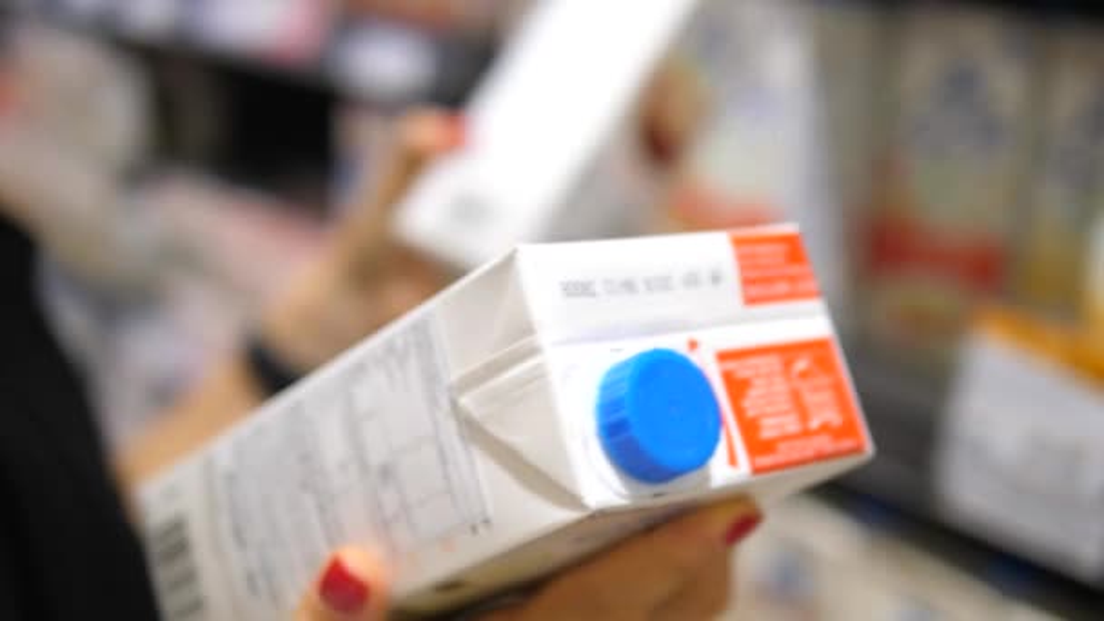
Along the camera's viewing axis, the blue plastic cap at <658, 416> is 38.6 centimeters out.
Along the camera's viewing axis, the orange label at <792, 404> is 41.1 centimeters out.
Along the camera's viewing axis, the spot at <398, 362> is 42.0 centimeters out.
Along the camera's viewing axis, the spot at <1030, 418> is 60.3 centimeters out.
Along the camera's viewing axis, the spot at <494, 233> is 60.8 centimeters out.
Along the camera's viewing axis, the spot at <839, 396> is 41.9 centimeters out.
